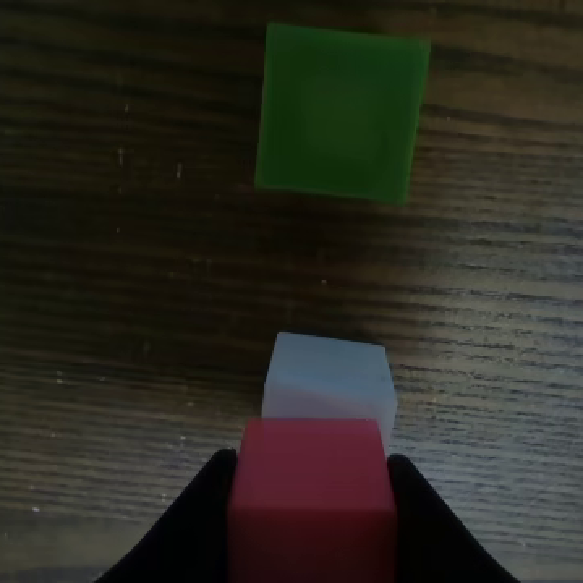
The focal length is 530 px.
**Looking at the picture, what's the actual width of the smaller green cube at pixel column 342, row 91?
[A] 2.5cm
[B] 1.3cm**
A

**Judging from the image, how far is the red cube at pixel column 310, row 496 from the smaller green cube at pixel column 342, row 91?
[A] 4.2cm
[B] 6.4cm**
B

